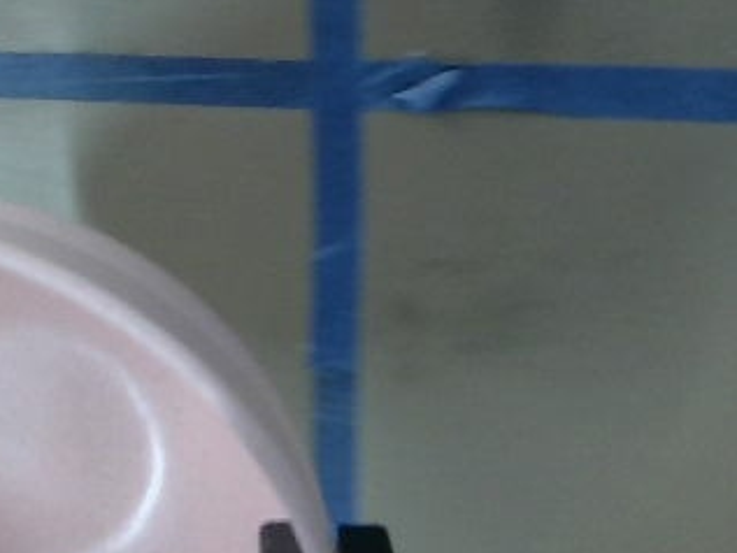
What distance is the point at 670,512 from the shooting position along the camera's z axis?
235 mm

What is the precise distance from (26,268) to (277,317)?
89 mm

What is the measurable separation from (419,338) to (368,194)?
3.3cm

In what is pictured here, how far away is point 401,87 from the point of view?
0.673ft

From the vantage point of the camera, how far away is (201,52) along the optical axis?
0.206 metres

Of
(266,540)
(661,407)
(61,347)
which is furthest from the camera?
(661,407)

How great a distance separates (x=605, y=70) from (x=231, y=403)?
9.8 cm

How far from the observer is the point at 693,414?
0.740 feet

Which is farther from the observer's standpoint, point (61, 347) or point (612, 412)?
point (612, 412)

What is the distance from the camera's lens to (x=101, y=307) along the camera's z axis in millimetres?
142

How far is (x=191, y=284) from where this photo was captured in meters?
0.227

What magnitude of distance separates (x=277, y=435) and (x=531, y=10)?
94 mm

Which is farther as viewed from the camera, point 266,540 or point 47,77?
point 47,77

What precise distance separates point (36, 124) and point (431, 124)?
0.081 m

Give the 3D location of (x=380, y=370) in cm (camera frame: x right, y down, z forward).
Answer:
(0.2, 2.0, 23.0)

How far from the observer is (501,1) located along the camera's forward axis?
0.647 feet

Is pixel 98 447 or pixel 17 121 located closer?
pixel 98 447

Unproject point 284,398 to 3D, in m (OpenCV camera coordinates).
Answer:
(-0.018, 0.026, 0.234)

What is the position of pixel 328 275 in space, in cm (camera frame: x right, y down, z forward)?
(-0.8, 0.0, 22.2)

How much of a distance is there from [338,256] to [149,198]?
4.1 centimetres

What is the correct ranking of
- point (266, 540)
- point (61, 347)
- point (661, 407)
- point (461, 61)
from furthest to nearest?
point (661, 407) → point (461, 61) → point (61, 347) → point (266, 540)

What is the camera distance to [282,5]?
0.201 metres

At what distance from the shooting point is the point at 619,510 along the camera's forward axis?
23.6 centimetres
